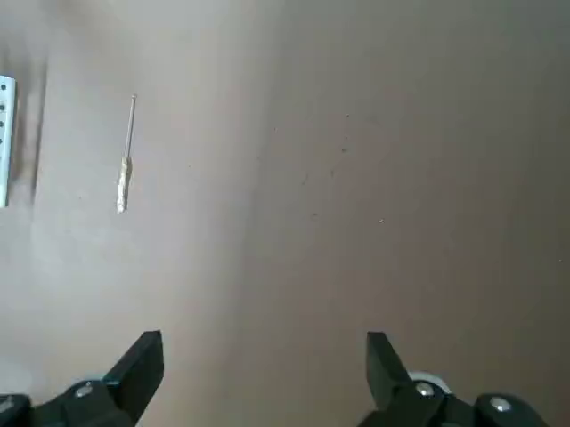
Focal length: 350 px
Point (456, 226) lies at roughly 22.8 inches from the camera.
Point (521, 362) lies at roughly 23.5 inches from the camera.
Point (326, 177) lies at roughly 22.7 inches from the camera.
